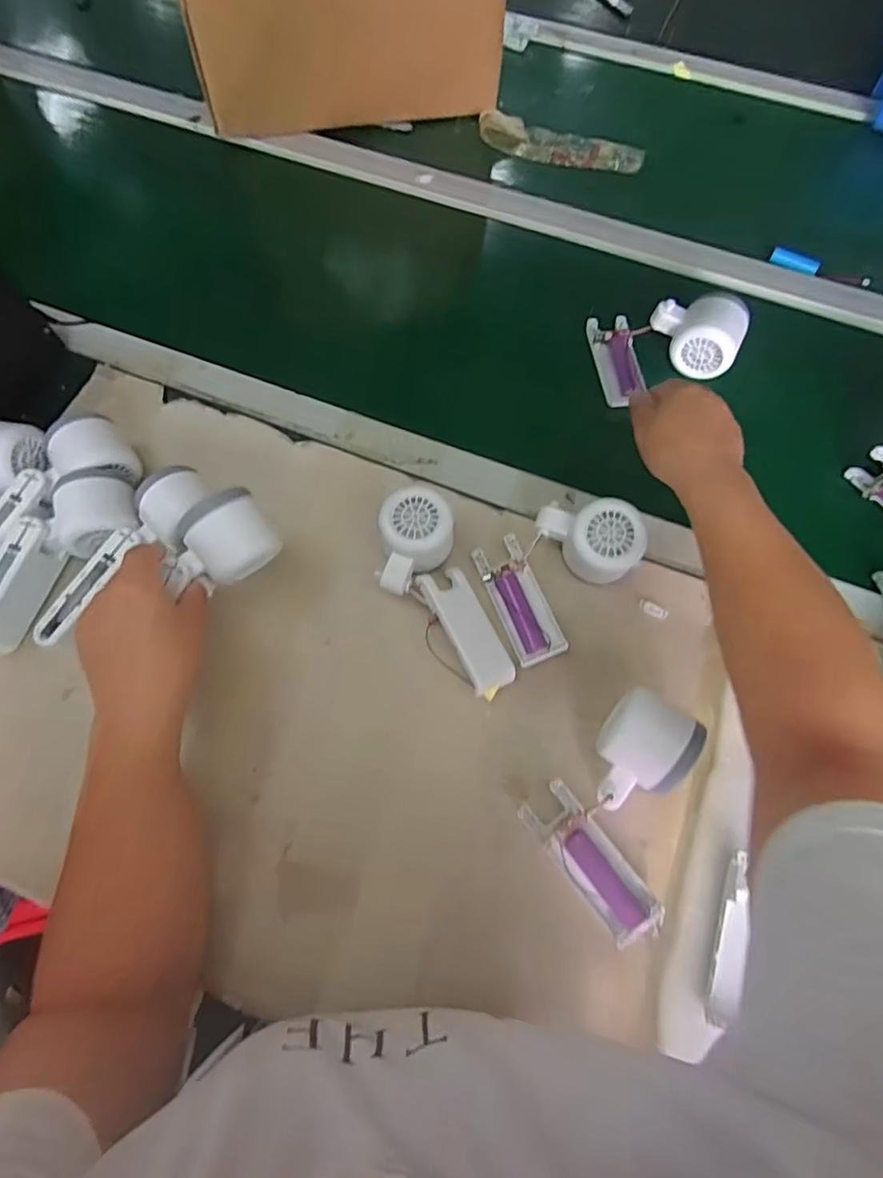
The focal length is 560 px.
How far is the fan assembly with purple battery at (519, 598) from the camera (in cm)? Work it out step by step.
Edges: (493, 607), (647, 537)
Actual span ≈ 13.3 cm
Apparent span = sqrt((647 - 493)^2 + (607 - 537)^2) = 169 px
Distance = focal length * actual span / apparent span = 560 * 13.3 / 169 = 44.1 cm
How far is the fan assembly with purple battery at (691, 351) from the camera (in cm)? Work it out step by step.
Edges: (593, 362), (750, 324)
Actual span ≈ 15.1 cm
Apparent span = sqrt((750 - 593)^2 + (362 - 324)^2) = 162 px
Distance = focal length * actual span / apparent span = 560 * 15.1 / 162 = 52.2 cm
